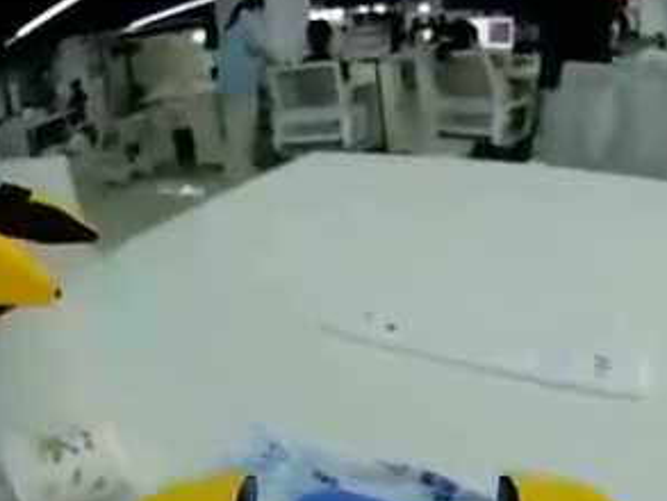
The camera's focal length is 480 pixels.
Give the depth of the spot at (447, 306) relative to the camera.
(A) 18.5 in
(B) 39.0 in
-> A
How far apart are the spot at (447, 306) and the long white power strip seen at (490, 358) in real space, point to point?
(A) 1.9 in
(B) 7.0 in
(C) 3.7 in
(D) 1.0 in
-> C
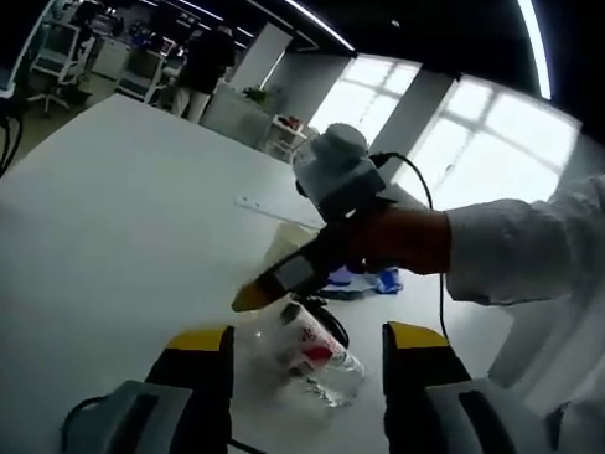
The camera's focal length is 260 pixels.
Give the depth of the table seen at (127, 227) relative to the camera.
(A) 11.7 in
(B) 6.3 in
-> A
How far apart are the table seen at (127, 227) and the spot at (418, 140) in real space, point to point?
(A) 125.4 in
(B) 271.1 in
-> A
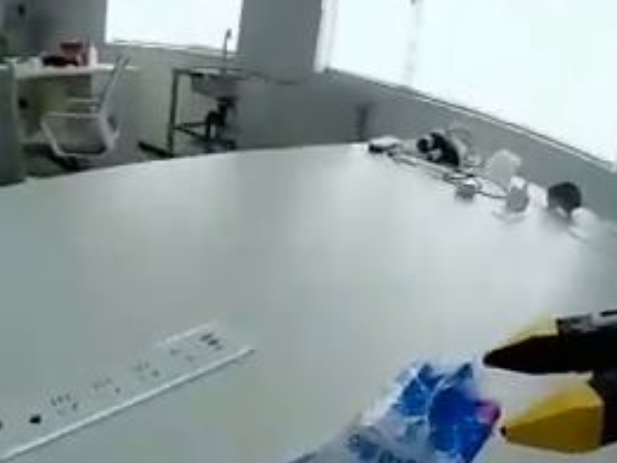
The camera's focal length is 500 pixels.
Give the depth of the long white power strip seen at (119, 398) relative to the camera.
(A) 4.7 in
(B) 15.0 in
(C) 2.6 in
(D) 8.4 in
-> B
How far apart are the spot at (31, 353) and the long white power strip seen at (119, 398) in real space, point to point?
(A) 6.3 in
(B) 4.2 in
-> B
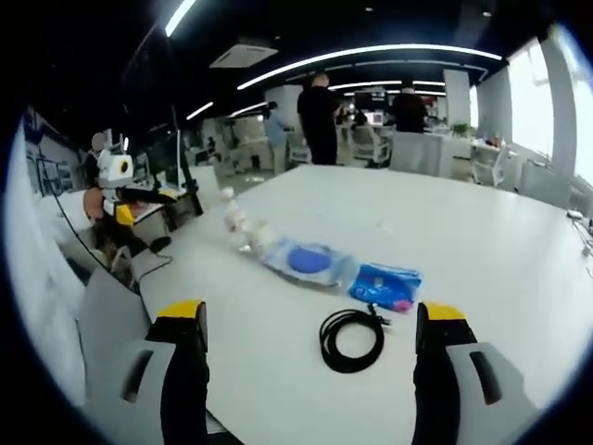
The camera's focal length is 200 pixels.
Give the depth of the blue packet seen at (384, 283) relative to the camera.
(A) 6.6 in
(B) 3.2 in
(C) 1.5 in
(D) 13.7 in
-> D
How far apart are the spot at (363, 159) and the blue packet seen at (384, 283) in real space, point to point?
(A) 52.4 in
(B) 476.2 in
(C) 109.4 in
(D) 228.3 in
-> C
